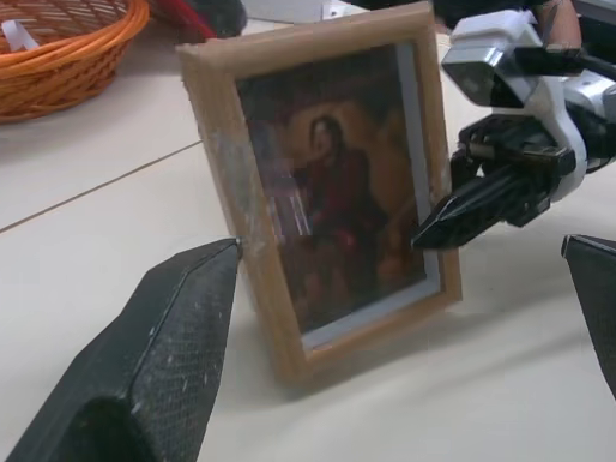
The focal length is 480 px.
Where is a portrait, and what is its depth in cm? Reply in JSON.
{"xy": [320, 119], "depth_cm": 21.5}
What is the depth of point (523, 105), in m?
0.24
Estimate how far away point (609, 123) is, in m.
0.28
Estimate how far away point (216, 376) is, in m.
0.08
